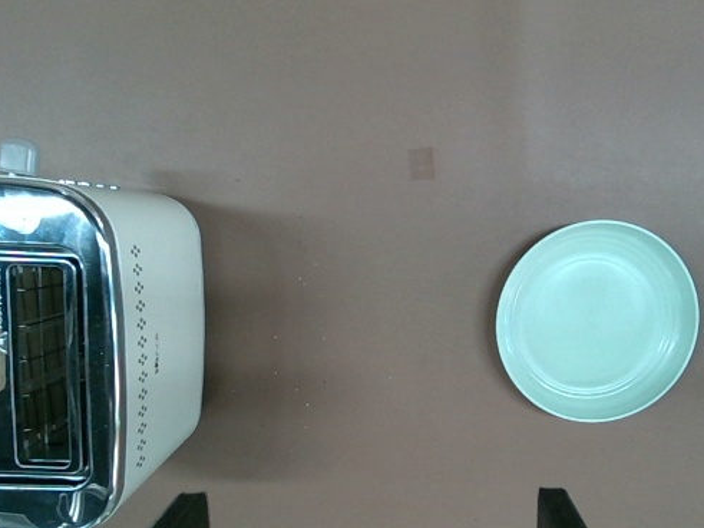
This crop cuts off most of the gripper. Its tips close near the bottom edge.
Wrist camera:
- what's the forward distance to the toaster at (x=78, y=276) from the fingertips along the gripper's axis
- I'd say 202 millimeters.
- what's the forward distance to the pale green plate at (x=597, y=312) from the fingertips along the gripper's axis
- I'd say 391 millimeters.
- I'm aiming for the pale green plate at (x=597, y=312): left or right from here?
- The pale green plate at (x=597, y=312)? right.
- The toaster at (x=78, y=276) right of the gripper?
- nope
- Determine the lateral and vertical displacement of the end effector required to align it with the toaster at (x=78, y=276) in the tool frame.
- The gripper should go 208 millimeters to the left and 56 millimeters up.
